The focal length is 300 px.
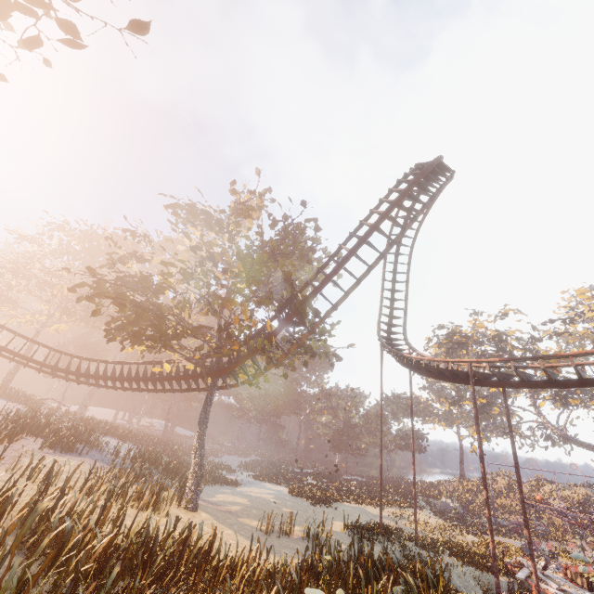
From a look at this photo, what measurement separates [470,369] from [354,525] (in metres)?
12.9

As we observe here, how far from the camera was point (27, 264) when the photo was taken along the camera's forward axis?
37031mm

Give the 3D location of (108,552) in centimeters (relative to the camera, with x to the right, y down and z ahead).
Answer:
(-474, 641, 745)

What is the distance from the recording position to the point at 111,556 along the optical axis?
24.2 ft

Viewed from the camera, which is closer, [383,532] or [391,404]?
[383,532]

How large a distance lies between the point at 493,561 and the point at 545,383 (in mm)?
6823

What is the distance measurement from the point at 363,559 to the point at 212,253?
14.9 meters

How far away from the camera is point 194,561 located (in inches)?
354

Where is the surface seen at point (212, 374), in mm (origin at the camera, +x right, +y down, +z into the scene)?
(-5138, 4689, 17969)

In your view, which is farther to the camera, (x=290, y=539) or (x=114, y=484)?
(x=290, y=539)

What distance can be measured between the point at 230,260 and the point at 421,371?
42.7 feet

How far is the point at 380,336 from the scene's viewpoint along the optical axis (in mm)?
23188

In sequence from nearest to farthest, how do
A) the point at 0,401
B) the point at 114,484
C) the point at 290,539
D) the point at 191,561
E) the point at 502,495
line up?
the point at 191,561 → the point at 114,484 → the point at 290,539 → the point at 0,401 → the point at 502,495

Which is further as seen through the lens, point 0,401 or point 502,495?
point 502,495

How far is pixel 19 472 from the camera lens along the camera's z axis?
11773 mm

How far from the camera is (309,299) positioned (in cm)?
1388

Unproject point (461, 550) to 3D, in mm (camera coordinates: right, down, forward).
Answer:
(9438, 14543, 17016)

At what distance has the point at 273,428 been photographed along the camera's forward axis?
72.2 m

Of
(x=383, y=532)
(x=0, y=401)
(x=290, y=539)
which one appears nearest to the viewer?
(x=290, y=539)

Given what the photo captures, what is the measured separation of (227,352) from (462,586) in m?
16.1

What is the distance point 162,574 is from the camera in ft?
25.2

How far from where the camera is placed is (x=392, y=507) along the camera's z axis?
2825 cm

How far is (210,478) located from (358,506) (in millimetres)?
13571
